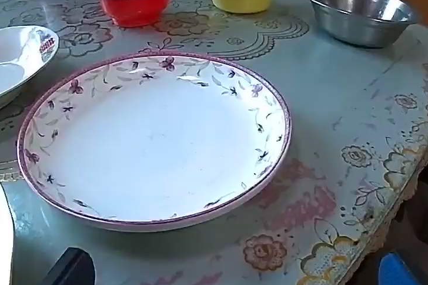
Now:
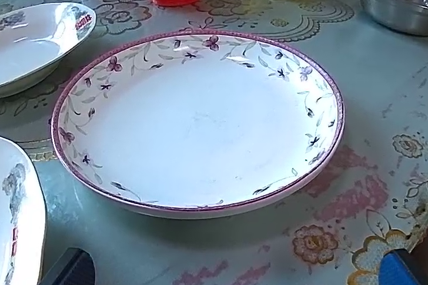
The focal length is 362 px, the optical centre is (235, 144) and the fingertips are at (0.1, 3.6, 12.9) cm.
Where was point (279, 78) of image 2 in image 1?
[231, 96]
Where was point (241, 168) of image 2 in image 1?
[194, 184]
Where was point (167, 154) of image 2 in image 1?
[125, 172]
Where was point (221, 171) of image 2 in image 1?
[175, 187]
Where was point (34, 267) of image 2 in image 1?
[4, 280]
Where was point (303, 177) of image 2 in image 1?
[250, 189]
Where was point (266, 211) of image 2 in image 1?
[218, 223]
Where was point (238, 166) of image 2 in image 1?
[191, 182]
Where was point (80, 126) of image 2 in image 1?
[44, 148]
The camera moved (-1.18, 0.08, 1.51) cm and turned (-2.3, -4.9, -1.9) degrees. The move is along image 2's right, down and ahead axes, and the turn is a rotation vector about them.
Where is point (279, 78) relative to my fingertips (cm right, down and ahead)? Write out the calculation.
In image 1: (231, 96)
Lens distortion: too large to triangulate
Depth ≈ 30.6 cm
Right of the camera = (x - centre x) · depth / focal length = (279 - 235) · 30.6 / 362 = 3.7 cm
Down from the camera = (y - centre y) · depth / focal length = (78 - 144) · 30.6 / 362 = -5.6 cm
From the fingertips = (right, down, depth) - fingertips = (3.7, -5.6, 30.6) - (0.1, 3.6, 12.9) = (3.6, -9.2, 17.7) cm
Between the fingers? no
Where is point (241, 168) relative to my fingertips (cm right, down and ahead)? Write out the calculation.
In image 1: (194, 184)
Lens distortion: small
Without the rotation = (194, 184) rotated by (2.3, 4.9, 1.9) degrees = (224, 168)
Disparity in x = 224 - 241 = -17 px
Pixels from centre = 224 - 235 = -11 px
Depth = (focal length · move right - pixels from centre · move ahead) / disparity = (362 · (-1.18) - (-11) · 1.51) / (-17) = (-427.16 - (-16.61)) / (-17) = -410.55 / (-17) = 24.2 cm
Right of the camera = (x - centre x) · depth / focal length = (241 - 235) · 24.2 / 362 = 0.4 cm
Down from the camera = (y - centre y) · depth / focal length = (168 - 144) · 24.2 / 362 = 1.6 cm
From the fingertips = (right, down, depth) - fingertips = (0.4, 1.6, 24.2) - (0.1, 3.6, 12.9) = (0.3, -2.0, 11.3) cm
Between the fingers? no
